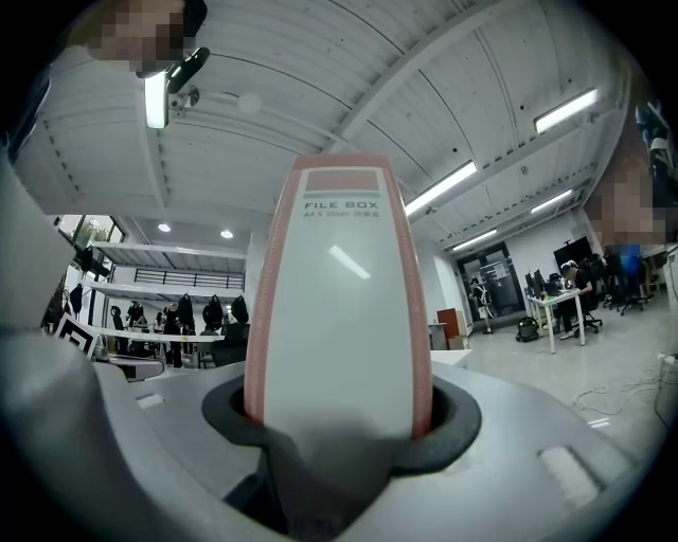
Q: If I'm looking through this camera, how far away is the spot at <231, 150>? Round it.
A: 1.3 meters
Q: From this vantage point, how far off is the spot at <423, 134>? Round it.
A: 1.4 meters
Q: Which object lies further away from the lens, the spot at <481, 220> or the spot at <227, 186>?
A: The spot at <481, 220>
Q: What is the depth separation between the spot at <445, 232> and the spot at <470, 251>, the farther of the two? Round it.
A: 1.0 meters
